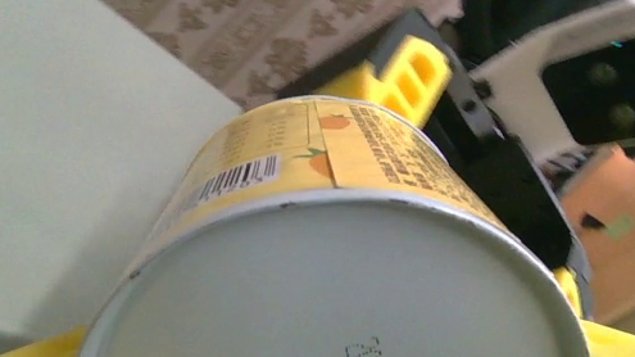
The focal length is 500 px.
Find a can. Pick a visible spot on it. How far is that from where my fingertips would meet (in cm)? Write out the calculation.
Where the fingertips would meet: at (337, 345), depth ≈ 9.4 cm
Can: at (325, 308), depth ≈ 6.1 cm
Forward = object depth - fingertip depth = 6.1 - 9.4 = -3.3 cm
Right of the fingertips ≈ -0.2 cm
Down from the fingertips ≈ -1.6 cm
Straight-line distance = sqrt(forward^2 + right^2 + down^2) = sqrt((-3.3)^2 + (-0.2)^2 + (-1.6)^2) = 3.7 cm
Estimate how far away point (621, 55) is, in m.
0.163
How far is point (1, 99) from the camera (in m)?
0.173
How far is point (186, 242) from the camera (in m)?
0.061
